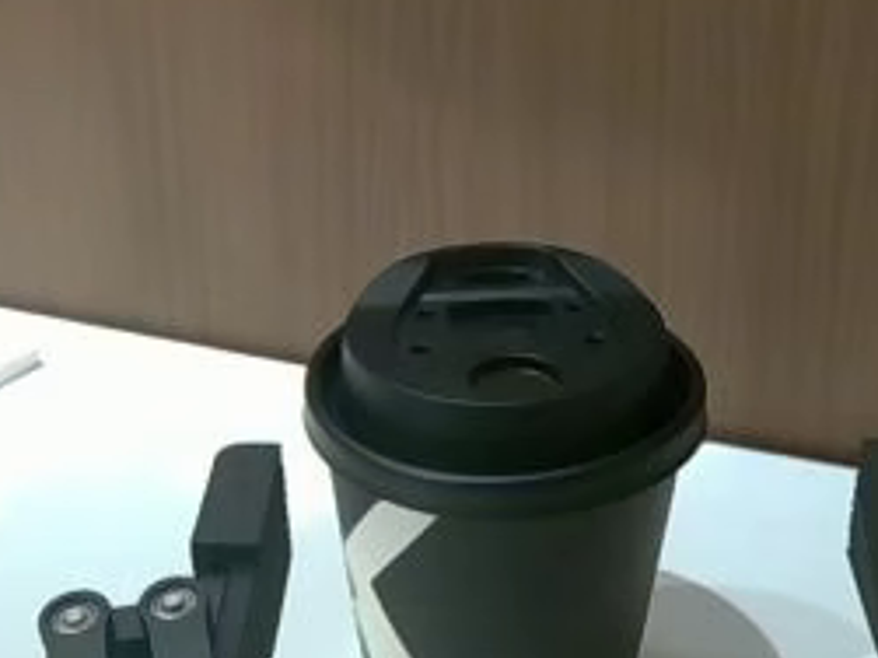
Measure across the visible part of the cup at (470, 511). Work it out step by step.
Actual size ~ 7.6 cm
Endpoints: (343, 542), (683, 461)
Size in pixels = sqrt((683 - 343)**2 + (542 - 461)**2) = 350 px
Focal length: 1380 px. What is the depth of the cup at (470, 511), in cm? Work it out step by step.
Depth = focal length * actual size / size in pixels = 1380 * 7.6 / 350 = 30.0 cm
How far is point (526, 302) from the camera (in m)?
0.314
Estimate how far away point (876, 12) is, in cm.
39.5
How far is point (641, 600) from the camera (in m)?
0.312
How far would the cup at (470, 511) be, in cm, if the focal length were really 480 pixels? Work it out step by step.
Depth = focal length * actual size / size in pixels = 480 * 7.6 / 350 = 10.4 cm
